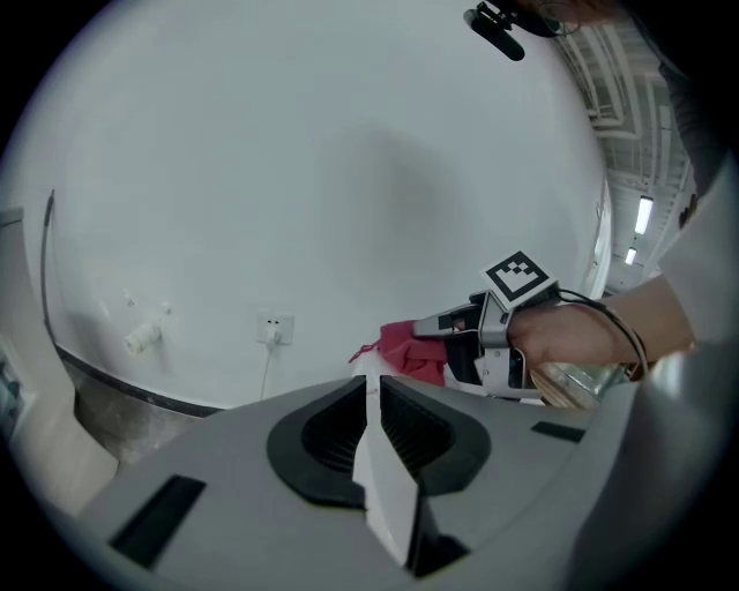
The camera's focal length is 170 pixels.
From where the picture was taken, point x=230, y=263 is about 290 mm away.
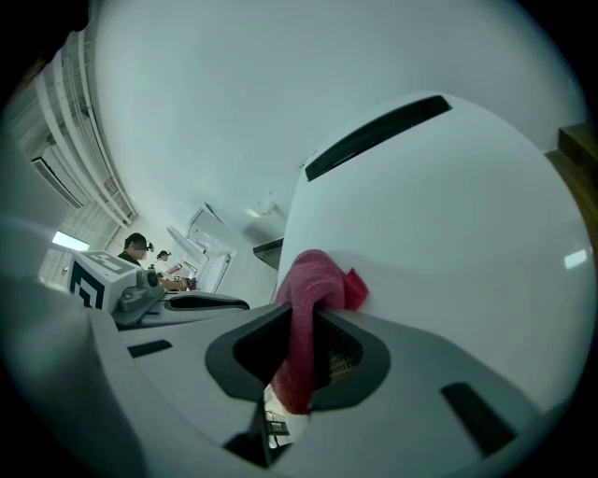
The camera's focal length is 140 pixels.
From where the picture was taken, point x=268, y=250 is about 1432 mm away.
